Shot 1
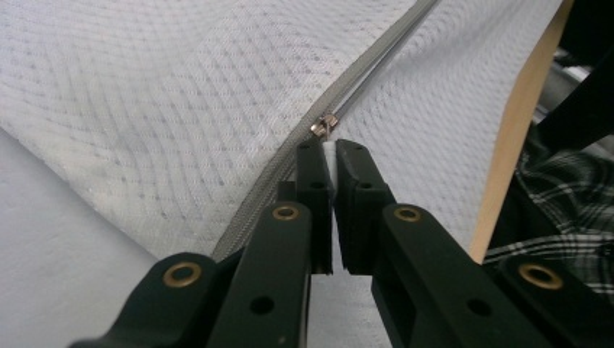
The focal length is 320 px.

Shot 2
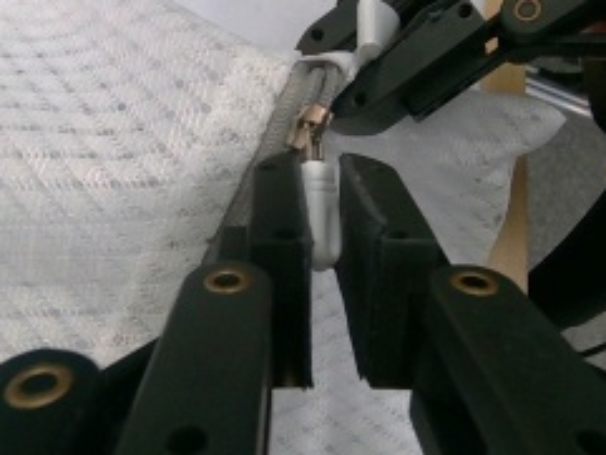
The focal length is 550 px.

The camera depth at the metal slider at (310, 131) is 12.5 cm.
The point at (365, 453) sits 14.5 cm from the camera.
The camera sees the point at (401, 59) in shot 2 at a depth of 14.2 cm.
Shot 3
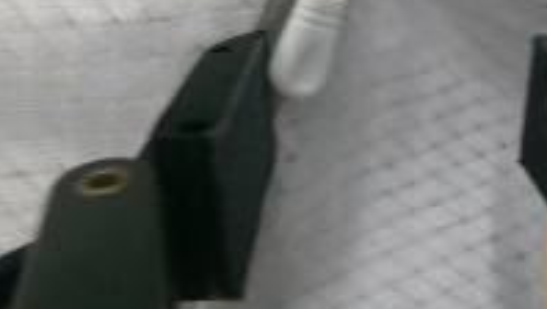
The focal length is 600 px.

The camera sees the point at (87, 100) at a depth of 14.9 cm.
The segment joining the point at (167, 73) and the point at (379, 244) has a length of 6.3 cm.
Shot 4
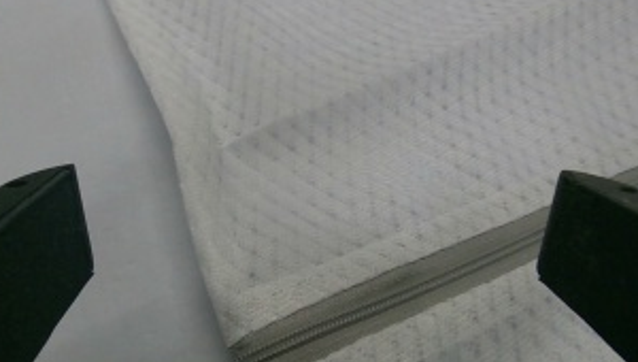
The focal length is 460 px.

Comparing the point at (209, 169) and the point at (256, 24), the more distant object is the point at (256, 24).
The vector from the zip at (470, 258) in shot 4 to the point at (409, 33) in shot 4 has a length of 9.1 cm.
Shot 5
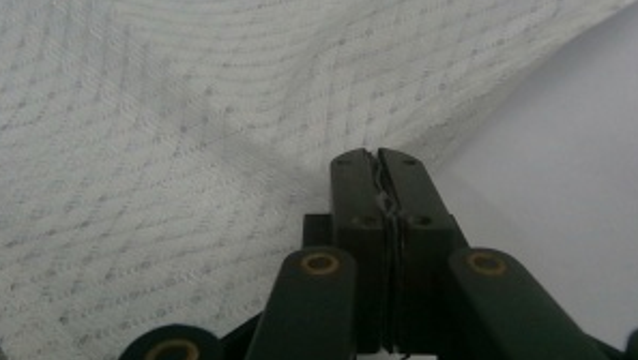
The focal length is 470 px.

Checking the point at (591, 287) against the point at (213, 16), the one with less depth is the point at (591, 287).
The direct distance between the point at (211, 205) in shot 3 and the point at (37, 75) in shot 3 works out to 9.1 cm.
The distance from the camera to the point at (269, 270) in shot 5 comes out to 12.3 cm.
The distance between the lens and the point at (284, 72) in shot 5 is 15.4 cm.
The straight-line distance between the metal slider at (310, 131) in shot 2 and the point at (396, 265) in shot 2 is 5.4 cm.
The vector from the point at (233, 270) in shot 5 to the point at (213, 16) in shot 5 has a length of 9.6 cm.
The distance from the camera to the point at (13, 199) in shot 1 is 11.5 cm.
